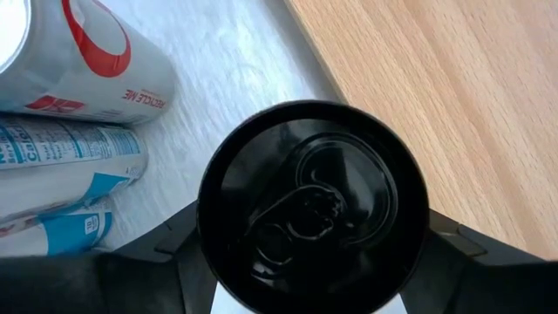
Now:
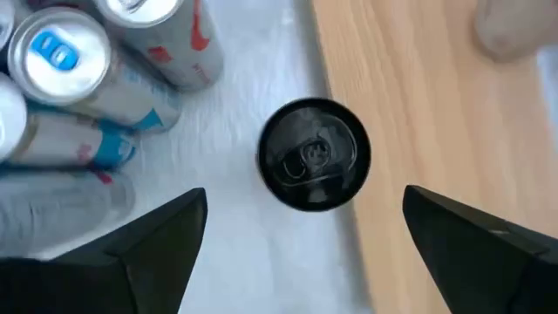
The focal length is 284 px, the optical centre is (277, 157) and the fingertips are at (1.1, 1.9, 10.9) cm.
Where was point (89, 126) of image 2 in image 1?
[19, 231]
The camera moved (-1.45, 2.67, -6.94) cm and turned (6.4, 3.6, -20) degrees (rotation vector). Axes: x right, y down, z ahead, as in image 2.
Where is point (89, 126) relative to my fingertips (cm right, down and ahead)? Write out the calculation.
Match in image 1: (19, 231)
Lens distortion: small
Corrected for the turn = (19, 231) rotated by (-6.4, -3.6, 20) degrees = (-37, 166)
Disparity in x = -37 - 89 = -126 px
Pixels from centre = -37 - 277 = -314 px
Depth = (focal length * move right - pixels from centre * move ahead) / disparity = (284 * (-1.45) - (-314) * (-6.94)) / (-126) = (-411.8 - 2179.16) / (-126) = -2590.96 / (-126) = 20.6 cm
Right of the camera ~ -13.8 cm
Down from the camera ~ -2.2 cm
From the fingertips = (right, down, depth) - fingertips = (-13.8, -2.2, 20.6) - (1.1, 1.9, 10.9) = (-14.9, -4.1, 9.7) cm
Between the fingers? no
